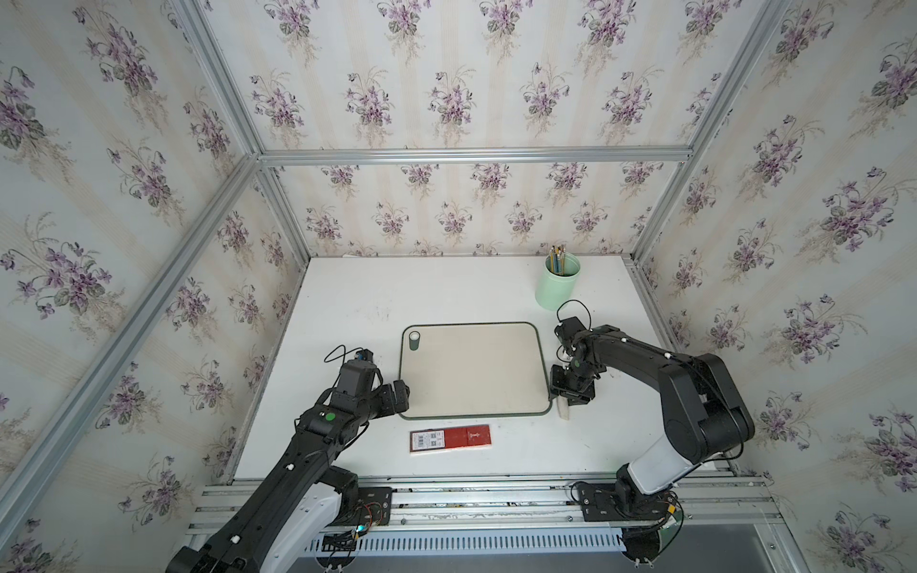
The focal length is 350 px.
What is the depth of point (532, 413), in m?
0.873
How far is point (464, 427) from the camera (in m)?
0.836
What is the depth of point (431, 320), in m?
1.064
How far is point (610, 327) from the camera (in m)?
0.701
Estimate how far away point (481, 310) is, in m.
1.107
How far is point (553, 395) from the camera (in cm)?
82.5
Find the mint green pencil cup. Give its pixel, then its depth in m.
(558, 281), 0.988 m
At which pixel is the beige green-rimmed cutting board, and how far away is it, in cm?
(468, 370), 94.5 cm
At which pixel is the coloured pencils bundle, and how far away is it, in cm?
(557, 254), 99.5 cm
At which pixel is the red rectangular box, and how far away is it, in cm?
(462, 437), 82.6 cm
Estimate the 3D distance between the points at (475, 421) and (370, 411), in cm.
29.5
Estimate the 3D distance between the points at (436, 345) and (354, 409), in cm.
39.7
